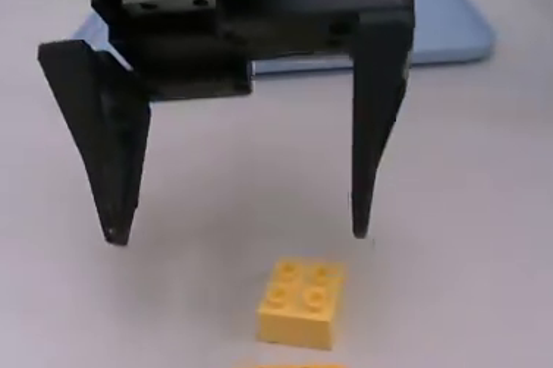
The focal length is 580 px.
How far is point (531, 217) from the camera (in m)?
0.312
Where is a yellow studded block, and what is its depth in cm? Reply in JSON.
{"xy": [297, 313], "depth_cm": 24.4}
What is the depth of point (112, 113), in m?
0.224
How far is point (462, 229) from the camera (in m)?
0.308
